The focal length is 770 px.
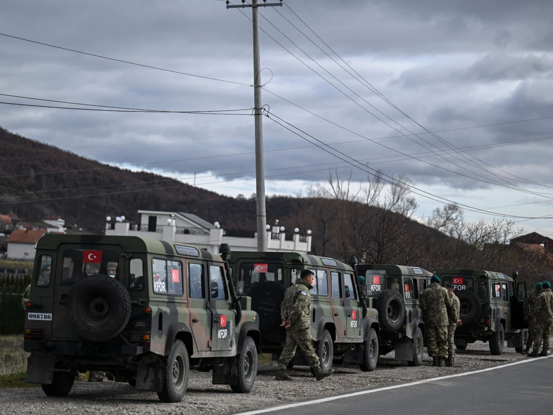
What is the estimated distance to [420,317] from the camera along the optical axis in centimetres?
1890

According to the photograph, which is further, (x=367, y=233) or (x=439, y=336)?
(x=367, y=233)

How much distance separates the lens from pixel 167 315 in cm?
1017

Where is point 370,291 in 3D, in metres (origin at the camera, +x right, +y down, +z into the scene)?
(2.26, 2.02, 18.45)

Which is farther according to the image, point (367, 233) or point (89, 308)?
point (367, 233)

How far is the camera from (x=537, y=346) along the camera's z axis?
22126 millimetres

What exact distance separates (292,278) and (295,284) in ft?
2.49

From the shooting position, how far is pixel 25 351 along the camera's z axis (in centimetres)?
1048

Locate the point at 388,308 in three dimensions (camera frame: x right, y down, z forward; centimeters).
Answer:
(256, 232, 1772)

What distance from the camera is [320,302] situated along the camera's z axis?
49.0 ft

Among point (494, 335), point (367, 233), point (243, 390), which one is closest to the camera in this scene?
point (243, 390)

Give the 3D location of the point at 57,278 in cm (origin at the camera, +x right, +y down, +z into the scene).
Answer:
(-291, 95, 1017)

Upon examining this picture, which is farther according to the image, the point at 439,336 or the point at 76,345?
the point at 439,336

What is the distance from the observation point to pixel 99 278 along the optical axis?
9660 mm

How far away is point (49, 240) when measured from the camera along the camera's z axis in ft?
33.6

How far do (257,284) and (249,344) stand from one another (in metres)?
2.07

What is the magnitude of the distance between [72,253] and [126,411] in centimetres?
222

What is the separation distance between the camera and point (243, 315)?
486 inches

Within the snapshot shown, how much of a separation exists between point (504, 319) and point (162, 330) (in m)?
16.0

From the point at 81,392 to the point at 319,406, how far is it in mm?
3683

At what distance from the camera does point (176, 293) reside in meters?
10.6

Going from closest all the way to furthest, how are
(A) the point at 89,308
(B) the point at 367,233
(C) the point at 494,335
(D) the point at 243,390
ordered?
(A) the point at 89,308, (D) the point at 243,390, (C) the point at 494,335, (B) the point at 367,233

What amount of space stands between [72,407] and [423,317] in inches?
441
